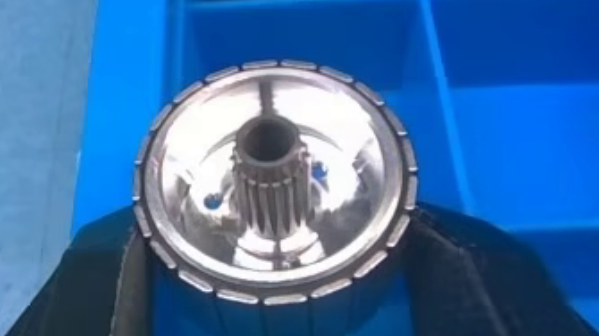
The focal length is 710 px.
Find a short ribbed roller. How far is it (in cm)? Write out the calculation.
Location: (270, 158)
Edge pixels: (271, 115), (271, 238)
Size in the image = 238 - 115 = 123 px
Real size ≈ 1.7 cm
Distance = focal length * real size / size in the image = 710 * 1.7 / 123 = 9.8 cm
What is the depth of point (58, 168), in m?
0.190
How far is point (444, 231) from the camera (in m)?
0.086
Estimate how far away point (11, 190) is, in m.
0.189
